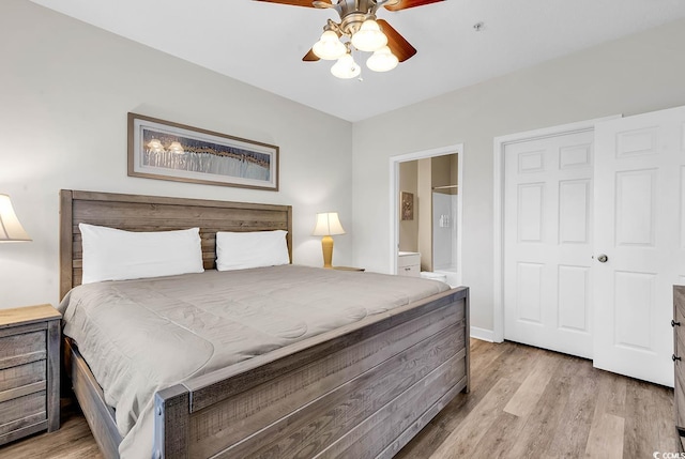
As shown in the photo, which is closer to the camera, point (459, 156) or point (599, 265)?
point (599, 265)

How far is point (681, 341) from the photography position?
153cm

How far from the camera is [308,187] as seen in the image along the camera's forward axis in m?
4.13

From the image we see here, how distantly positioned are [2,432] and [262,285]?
1.43 m

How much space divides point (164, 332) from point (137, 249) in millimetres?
1500

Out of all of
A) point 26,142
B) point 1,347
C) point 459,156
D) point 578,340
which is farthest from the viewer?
point 459,156

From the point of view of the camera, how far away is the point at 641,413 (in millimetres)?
1995

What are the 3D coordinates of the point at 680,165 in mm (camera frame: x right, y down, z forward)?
(2295, -436, 2271)

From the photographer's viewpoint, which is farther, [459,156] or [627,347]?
[459,156]

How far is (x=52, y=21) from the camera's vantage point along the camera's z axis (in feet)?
7.80

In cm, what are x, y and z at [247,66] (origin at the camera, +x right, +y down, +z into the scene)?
(-89, -153, 315)

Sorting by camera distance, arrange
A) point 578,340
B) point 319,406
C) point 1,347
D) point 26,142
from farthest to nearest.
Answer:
point 578,340 > point 26,142 > point 1,347 > point 319,406

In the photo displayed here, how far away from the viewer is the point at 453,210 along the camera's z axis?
6.33 m

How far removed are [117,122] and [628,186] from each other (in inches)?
156

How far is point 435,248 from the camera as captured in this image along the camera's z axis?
233 inches

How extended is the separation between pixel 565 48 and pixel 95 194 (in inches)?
155

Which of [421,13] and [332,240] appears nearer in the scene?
[421,13]

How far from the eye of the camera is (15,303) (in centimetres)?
222

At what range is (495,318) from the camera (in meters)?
3.32

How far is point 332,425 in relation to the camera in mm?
1237

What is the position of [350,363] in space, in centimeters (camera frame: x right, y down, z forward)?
(3, 53, 133)

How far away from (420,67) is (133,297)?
296cm

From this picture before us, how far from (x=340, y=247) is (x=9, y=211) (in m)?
3.27
